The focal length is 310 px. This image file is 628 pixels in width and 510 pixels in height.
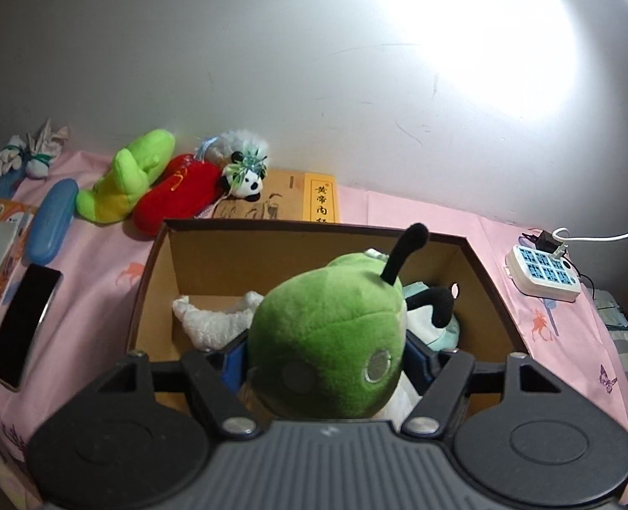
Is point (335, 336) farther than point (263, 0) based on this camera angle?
No

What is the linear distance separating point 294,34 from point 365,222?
0.33 meters

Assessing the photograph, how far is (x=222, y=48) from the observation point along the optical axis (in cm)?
39.7

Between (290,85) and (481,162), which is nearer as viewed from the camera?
(290,85)

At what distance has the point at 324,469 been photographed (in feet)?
0.15

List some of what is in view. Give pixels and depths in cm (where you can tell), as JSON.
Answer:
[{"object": "open brown cardboard box", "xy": [154, 269], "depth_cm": 24.0}, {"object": "white plush", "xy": [213, 317], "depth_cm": 28.8}, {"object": "green plush bug", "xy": [329, 340], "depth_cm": 10.7}, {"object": "phone", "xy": [22, 323]}, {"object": "pale blue plush", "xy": [441, 332]}]

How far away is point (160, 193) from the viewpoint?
39.8 cm

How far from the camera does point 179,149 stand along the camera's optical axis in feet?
1.69

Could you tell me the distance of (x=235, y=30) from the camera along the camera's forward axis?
377mm

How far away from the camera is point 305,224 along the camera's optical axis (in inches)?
11.69

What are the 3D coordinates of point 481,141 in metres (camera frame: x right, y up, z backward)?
(0.306, 0.212, -0.492)

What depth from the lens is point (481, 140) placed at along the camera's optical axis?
0.49 metres

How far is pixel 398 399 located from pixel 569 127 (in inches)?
24.40

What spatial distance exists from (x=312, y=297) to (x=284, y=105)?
1.439ft

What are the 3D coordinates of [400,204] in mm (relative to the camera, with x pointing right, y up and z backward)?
(161, 94, -563)

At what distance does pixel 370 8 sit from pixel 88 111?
536 millimetres

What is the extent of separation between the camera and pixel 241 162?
1.469 ft

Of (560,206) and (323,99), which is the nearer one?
(323,99)
